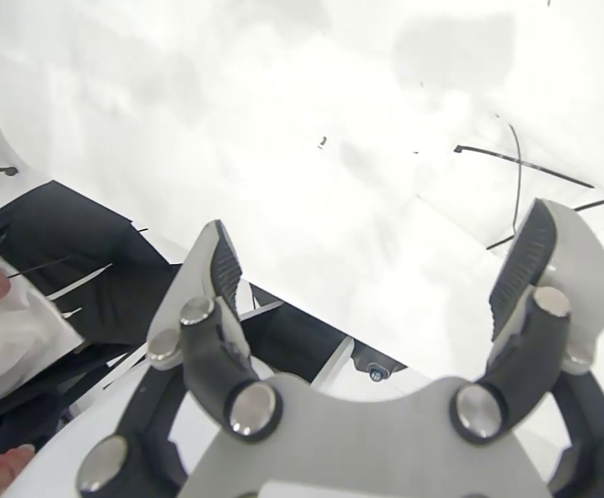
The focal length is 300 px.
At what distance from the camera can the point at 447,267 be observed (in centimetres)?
23.3

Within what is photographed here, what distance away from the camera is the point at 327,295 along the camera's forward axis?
1.083 ft

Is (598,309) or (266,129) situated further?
(266,129)

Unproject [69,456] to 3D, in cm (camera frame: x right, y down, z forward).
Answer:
(-19.0, 17.1, 34.5)

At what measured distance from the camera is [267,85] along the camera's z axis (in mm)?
230

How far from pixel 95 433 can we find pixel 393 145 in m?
0.377

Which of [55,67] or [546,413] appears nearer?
[546,413]

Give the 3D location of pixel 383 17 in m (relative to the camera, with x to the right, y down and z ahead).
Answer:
(0.049, -0.145, 0.158)

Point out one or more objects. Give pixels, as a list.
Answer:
- clear sheet (453, 201)

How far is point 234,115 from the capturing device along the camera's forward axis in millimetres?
264

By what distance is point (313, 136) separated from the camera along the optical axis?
0.234 metres

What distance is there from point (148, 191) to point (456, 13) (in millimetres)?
367

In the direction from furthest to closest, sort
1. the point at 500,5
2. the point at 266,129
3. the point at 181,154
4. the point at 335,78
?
the point at 181,154 > the point at 266,129 > the point at 335,78 > the point at 500,5

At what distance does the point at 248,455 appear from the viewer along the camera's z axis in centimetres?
6.4

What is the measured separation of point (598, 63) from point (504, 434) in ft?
0.612

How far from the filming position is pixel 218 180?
320 millimetres

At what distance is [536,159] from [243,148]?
23.8 cm

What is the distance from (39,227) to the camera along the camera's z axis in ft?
2.859
